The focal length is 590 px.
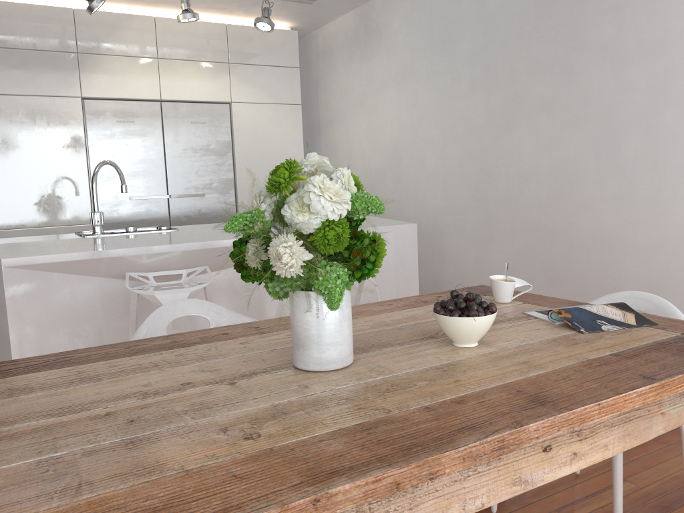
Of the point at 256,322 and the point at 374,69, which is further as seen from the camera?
the point at 374,69

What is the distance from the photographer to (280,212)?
45.8 inches

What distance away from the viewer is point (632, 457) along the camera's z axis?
233 cm

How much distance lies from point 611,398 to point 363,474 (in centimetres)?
49

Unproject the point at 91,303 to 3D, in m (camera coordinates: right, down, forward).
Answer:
(-1.13, 0.21, 2.67)

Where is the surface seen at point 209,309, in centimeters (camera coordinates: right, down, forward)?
(-50, 20, 225)

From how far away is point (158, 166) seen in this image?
4.59 m

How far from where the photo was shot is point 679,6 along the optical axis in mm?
2539

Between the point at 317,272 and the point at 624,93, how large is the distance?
7.70 ft

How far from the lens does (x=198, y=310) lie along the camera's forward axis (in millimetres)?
2231

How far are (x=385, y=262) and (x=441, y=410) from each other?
243 centimetres

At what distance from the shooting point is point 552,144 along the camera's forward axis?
319 cm

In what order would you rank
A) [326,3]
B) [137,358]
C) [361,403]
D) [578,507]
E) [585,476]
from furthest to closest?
[326,3] > [585,476] > [578,507] > [137,358] > [361,403]

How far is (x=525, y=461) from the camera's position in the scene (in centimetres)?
99

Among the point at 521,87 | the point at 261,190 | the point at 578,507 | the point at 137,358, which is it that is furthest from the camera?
the point at 521,87

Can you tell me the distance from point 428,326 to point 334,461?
0.78 meters

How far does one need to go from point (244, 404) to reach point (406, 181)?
3.47 metres

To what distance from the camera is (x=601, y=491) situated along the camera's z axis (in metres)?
2.09

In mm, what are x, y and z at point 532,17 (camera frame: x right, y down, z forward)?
(1036, -1297, 3218)

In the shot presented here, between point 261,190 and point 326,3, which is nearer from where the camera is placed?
point 261,190

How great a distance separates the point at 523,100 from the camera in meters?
3.33

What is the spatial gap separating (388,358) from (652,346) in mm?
575

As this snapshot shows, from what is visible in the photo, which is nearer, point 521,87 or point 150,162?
point 521,87
